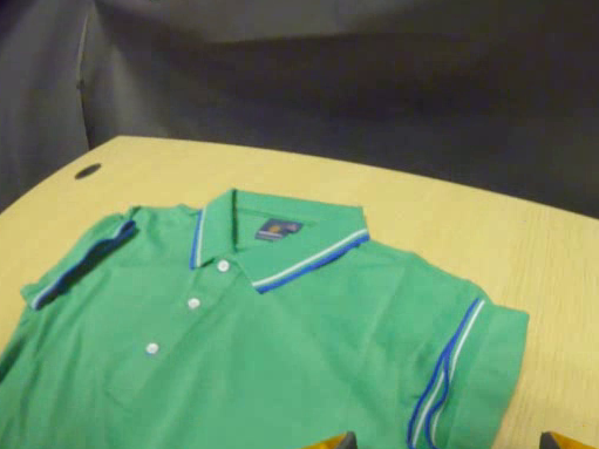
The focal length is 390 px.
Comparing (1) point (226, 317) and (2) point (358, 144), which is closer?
(1) point (226, 317)

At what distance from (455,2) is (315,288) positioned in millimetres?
340

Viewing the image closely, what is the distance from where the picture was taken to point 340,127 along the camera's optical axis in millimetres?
491

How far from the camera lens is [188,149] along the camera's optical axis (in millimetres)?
578

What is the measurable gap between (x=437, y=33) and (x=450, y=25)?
18mm

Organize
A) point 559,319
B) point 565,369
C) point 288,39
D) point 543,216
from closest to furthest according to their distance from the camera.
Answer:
point 565,369, point 559,319, point 543,216, point 288,39

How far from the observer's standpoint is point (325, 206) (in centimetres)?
35.2

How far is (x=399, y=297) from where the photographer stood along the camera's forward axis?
0.774ft

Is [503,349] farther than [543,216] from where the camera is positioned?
No

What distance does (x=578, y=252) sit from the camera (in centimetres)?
25.4

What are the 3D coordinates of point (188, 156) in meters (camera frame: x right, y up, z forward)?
(-0.177, 0.117, 0.548)

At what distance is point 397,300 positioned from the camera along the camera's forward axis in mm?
233

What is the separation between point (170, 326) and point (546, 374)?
0.845 ft

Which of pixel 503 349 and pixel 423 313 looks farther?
pixel 423 313

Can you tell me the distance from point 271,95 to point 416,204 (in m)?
0.31

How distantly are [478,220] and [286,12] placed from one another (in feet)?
1.31

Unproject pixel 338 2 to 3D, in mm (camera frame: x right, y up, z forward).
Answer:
(10, 305, 386)

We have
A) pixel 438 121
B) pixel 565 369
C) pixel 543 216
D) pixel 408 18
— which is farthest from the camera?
pixel 438 121

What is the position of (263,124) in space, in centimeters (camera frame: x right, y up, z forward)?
(-6.8, 17.5, 57.9)

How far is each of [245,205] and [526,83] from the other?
311 mm

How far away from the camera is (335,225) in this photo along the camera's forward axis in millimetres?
318

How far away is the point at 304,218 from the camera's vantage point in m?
0.34

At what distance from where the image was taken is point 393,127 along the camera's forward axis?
0.44 meters
